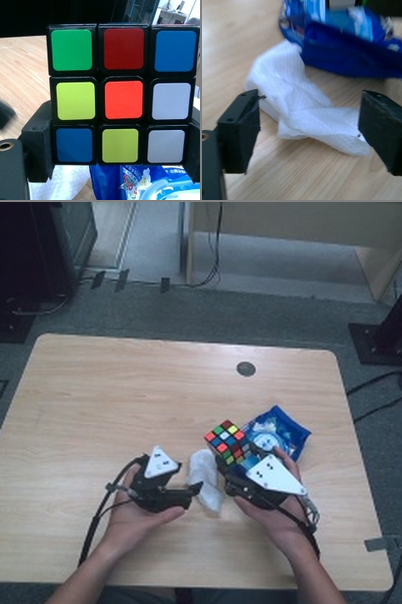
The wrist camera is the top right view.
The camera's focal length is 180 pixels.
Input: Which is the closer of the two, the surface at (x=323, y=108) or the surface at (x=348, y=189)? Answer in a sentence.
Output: Weighing the surface at (x=323, y=108) against the surface at (x=348, y=189) for camera distance, the nearer is the surface at (x=348, y=189).
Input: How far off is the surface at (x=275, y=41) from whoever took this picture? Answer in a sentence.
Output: The z-distance from the camera to the surface at (x=275, y=41) is 0.219 m.
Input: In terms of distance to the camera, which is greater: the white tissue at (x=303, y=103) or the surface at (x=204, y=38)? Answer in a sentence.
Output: Out of the white tissue at (x=303, y=103) and the surface at (x=204, y=38), the one further from the camera is the surface at (x=204, y=38).
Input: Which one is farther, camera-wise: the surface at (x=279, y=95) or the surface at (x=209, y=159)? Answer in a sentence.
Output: Between the surface at (x=279, y=95) and the surface at (x=209, y=159), the greater distance from the camera belongs to the surface at (x=279, y=95).
